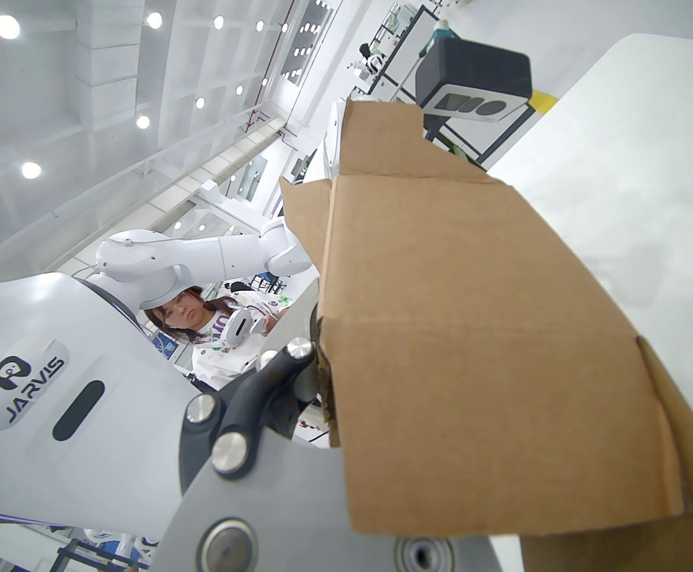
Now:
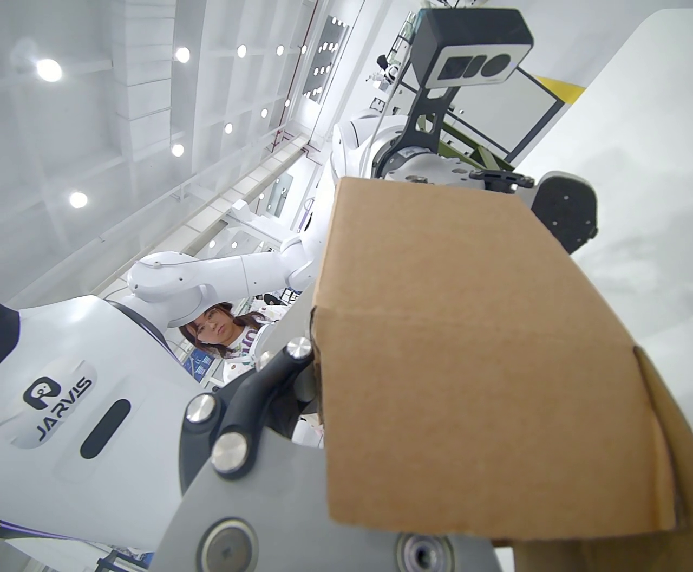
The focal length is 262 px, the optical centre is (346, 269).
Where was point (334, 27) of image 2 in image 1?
[318, 8]
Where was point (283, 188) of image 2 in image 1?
[257, 171]
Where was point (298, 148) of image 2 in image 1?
[274, 131]
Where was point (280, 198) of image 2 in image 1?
[252, 181]
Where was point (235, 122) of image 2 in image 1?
[208, 96]
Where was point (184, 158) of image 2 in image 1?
[149, 131]
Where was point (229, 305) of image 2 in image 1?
[199, 289]
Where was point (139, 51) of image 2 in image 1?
[107, 13]
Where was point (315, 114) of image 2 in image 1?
[293, 97]
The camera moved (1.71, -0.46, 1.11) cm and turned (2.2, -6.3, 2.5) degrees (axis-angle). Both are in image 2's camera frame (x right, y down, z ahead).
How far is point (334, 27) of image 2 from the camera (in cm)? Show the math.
In image 1: (318, 8)
Lens distortion: too large to triangulate
Depth ≈ 496.7 cm
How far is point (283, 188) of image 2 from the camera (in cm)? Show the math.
In image 1: (257, 171)
Lens distortion: small
With the camera's turn undone = (257, 171) rotated by (-2.2, 6.3, -2.5) degrees = (285, 188)
Parallax in x = 285 - 283 = 2 px, too small to triangulate
Depth ≈ 612.6 cm
